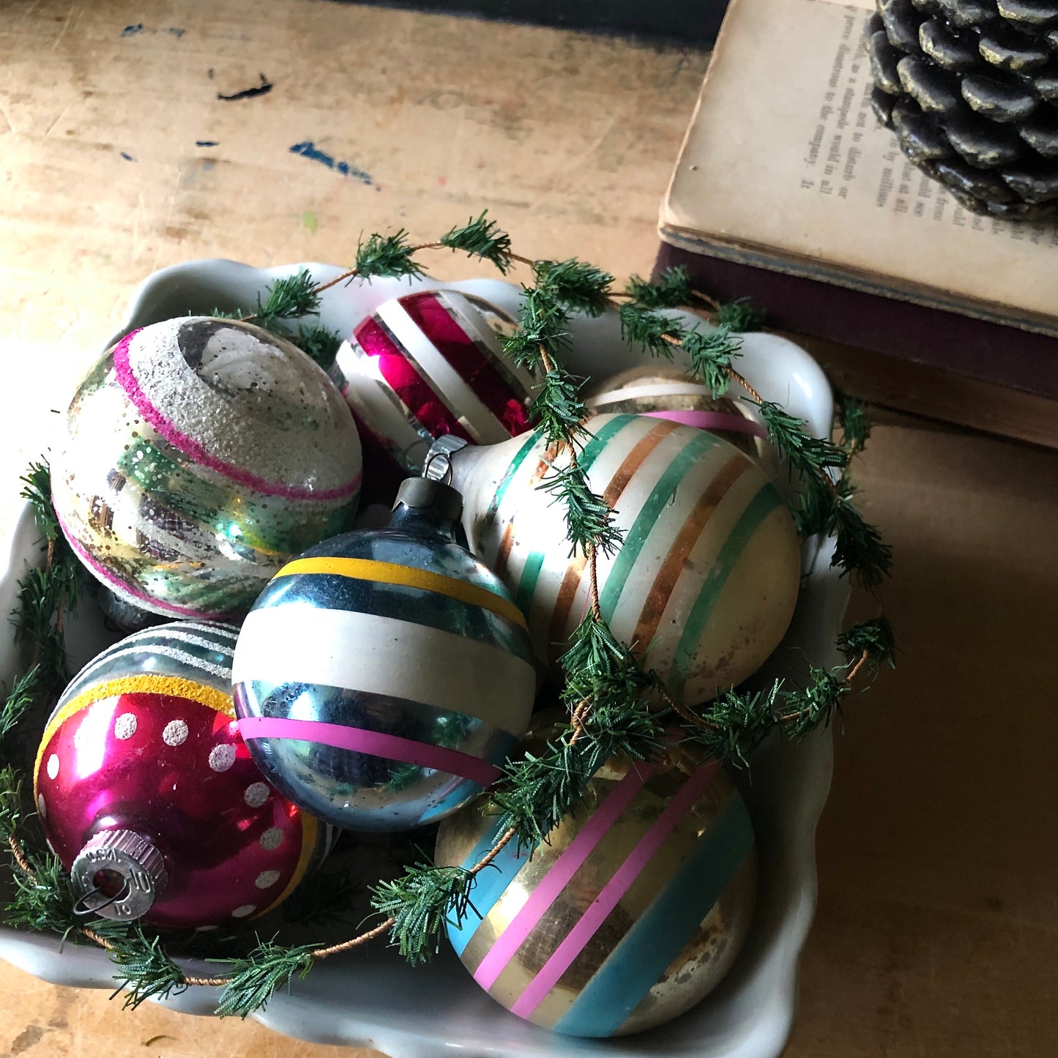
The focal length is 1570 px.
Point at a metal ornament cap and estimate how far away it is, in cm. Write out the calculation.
Pixel: (124, 865)
Opposite edges: (70, 877), (165, 870)
Apparent size = √((165 - 70)² + (877 - 870)²) = 95 px
Real size ≈ 1.8 cm
Distance from the camera = focal length × real size / apparent size = 1570 × 1.8 / 95 = 29.7 cm
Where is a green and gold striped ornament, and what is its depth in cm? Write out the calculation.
Pixel: (665, 558)
Opposite edges: (430, 466), (793, 608)
Apparent size = √((793 - 430)² + (608 - 466)²) = 390 px
Real size ≈ 7.7 cm
Distance from the camera = focal length × real size / apparent size = 1570 × 7.7 / 390 = 31.0 cm
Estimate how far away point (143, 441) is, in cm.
30.9
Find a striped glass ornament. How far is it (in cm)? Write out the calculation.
Pixel: (386, 672)
Opposite edges: (339, 824), (440, 485)
Apparent size = √((440 - 339)² + (824 - 485)²) = 354 px
Real size ≈ 6.5 cm
Distance from the camera = focal length × real size / apparent size = 1570 × 6.5 / 354 = 28.8 cm
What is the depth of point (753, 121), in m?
0.428
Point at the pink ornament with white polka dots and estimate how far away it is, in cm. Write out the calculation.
Pixel: (168, 788)
Opposite edges: (106, 651), (226, 922)
Apparent size = √((226 - 106)² + (922 - 651)²) = 296 px
Real size ≈ 5.8 cm
Distance from the camera = focal length × real size / apparent size = 1570 × 5.8 / 296 = 30.8 cm
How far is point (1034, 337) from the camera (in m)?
0.404
